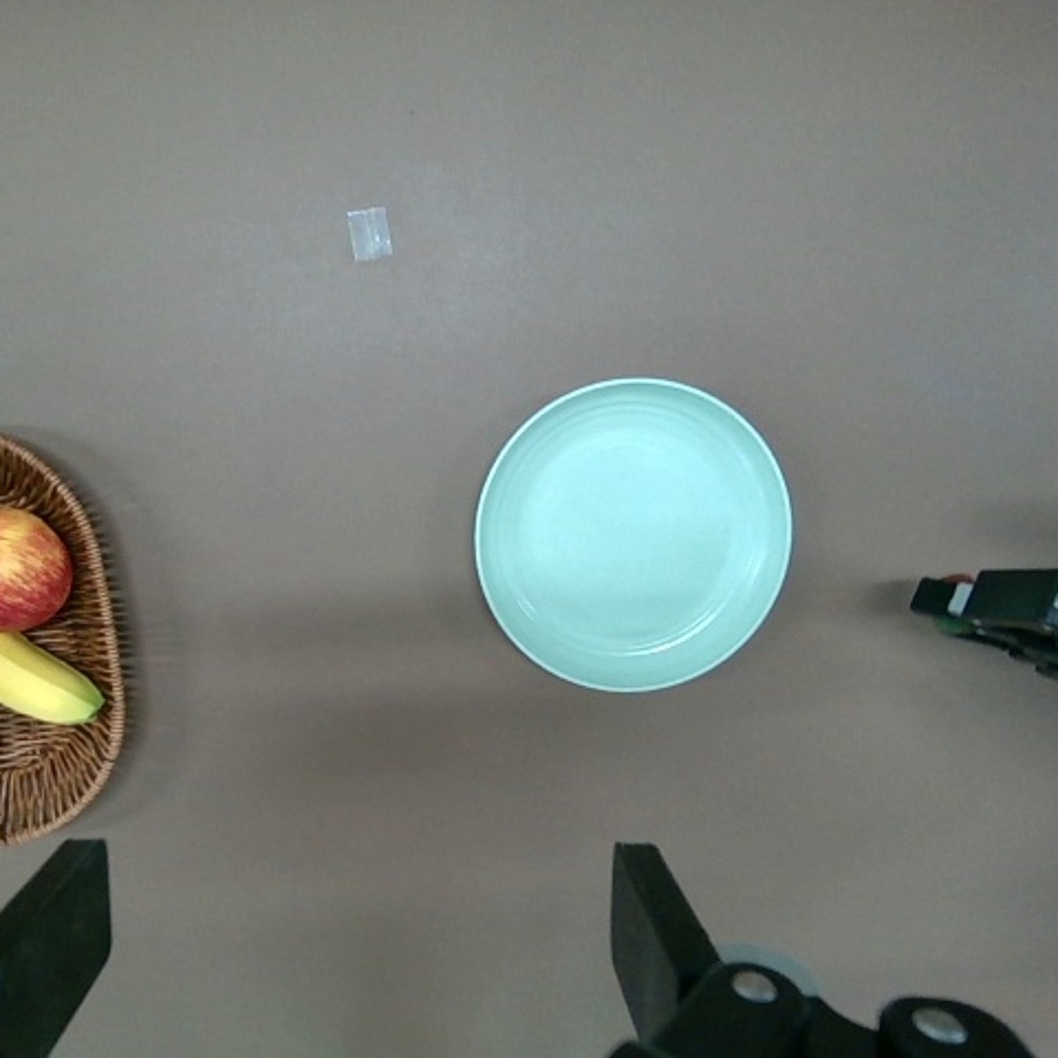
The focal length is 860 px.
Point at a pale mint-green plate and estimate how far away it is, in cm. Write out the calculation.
Position in the image: (633, 534)
Edges: (477, 535), (790, 535)
Size in pixels = 790 - 477 = 313 px
Actual size ≈ 19.5 cm
Depth = focal length · actual size / size in pixels = 860 · 19.5 / 313 = 53.6 cm
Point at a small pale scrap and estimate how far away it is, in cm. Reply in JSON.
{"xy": [369, 225], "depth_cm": 53.0}
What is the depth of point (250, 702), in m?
0.576
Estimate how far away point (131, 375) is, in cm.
54.6
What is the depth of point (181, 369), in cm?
54.5
